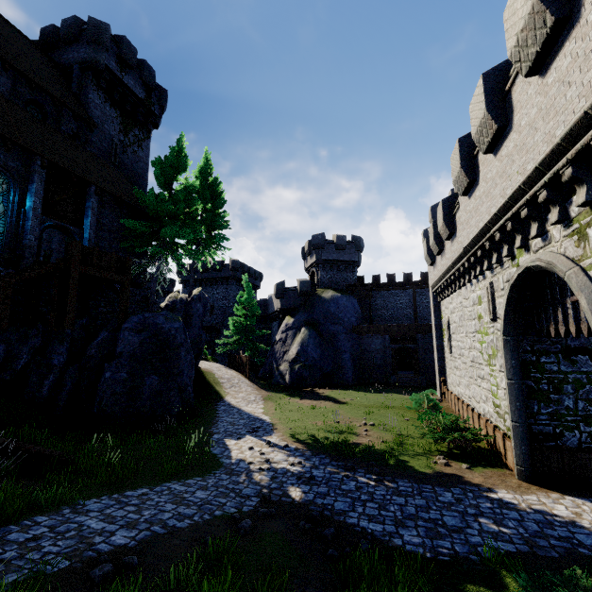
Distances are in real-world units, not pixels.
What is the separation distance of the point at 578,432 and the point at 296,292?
28.8 metres

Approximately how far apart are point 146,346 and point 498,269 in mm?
16727

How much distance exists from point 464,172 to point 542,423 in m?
9.11

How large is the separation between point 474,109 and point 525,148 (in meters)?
2.97

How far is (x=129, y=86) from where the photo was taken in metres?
24.9

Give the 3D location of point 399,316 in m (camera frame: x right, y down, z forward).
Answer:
(12.87, 2.60, 37.53)

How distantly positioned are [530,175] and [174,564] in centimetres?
1118

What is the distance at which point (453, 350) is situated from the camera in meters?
19.0

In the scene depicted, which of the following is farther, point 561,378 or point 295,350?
point 295,350

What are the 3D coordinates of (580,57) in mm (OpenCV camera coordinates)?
(5086, -4274, 5416)

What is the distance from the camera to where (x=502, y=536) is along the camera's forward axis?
6.98 metres

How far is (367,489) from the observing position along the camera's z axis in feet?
30.3

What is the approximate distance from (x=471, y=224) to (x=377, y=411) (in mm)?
12538

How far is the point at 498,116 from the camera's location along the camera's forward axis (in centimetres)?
849

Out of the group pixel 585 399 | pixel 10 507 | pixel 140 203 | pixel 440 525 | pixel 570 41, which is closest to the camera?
pixel 570 41

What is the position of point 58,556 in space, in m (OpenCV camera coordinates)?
(-4.09, 4.48, 5.18)

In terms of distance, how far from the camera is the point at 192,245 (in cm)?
2482

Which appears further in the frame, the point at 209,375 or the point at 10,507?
the point at 209,375

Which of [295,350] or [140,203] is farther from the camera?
[295,350]

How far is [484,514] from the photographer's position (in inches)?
310

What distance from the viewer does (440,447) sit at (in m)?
12.8

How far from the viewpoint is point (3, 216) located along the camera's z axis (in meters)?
14.0

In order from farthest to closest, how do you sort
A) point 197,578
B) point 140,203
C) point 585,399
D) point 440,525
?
point 140,203
point 585,399
point 440,525
point 197,578
